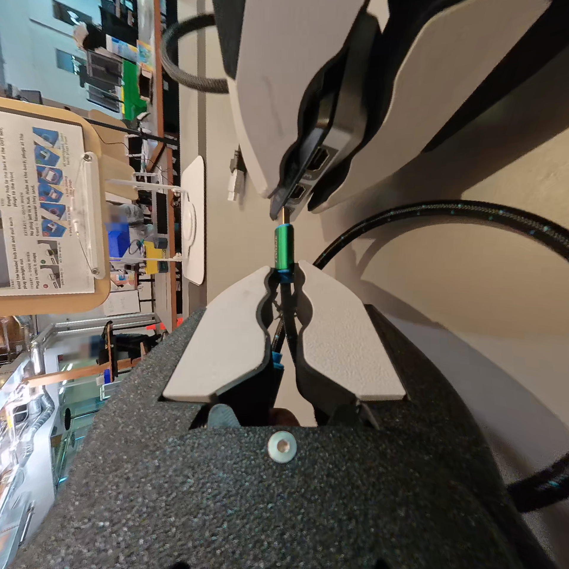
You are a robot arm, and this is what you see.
Distance of the surface at [536, 436] from the lens in inches? Leave out the unit. Answer: 3.7
Distance, the surface at [20, 15] to the surface at [30, 503] in inches? Leave out the unit. Answer: 390.6
how far apart the surface at [499, 369] and the surface at [536, 436]
Give it in inches. Leave out the unit. Answer: 1.0
